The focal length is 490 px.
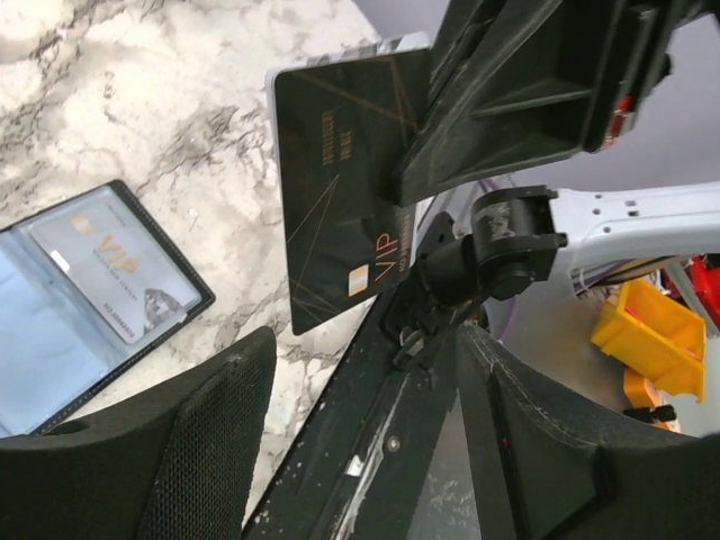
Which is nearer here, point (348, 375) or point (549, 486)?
point (549, 486)

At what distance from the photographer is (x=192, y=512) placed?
0.09 metres

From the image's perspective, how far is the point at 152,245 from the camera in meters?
0.33

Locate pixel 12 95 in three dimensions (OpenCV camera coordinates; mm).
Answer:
(-214, -108, 314)

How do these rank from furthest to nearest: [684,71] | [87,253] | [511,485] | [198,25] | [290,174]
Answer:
1. [684,71]
2. [198,25]
3. [87,253]
4. [290,174]
5. [511,485]

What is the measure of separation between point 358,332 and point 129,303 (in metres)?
0.19

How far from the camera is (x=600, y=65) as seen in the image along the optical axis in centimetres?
16.1

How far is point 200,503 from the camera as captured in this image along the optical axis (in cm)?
9.0

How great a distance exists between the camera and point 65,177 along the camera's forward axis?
12.46 inches

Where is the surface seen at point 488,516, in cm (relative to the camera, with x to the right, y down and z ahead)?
(2.9, 5.6, 10.7)

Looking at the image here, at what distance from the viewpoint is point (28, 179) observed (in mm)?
303

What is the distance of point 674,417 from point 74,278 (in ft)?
2.47

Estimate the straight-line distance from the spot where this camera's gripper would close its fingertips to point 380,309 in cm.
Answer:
31.1

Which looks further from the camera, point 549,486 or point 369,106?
point 369,106

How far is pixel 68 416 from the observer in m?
0.27

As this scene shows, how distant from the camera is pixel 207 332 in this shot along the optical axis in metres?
0.34

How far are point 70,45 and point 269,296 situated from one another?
22.3 cm

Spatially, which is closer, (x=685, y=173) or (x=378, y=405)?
(x=378, y=405)

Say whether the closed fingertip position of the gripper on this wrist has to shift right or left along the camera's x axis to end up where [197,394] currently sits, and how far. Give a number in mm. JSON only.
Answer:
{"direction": "left", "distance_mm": 32}

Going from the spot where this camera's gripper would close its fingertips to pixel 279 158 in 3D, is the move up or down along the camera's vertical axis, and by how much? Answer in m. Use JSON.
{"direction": "up", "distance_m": 0.048}

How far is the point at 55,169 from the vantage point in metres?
0.31

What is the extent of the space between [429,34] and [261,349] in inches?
24.80

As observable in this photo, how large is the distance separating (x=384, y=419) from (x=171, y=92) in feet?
1.04

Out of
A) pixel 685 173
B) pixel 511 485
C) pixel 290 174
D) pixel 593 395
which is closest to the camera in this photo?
pixel 511 485

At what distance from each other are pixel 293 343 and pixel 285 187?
26.8 centimetres

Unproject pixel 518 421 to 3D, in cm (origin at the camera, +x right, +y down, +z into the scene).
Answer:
(2.8, 2.7, 8.3)

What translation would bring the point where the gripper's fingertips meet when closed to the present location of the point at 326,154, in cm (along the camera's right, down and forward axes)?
(-1.1, -5.1, -1.7)
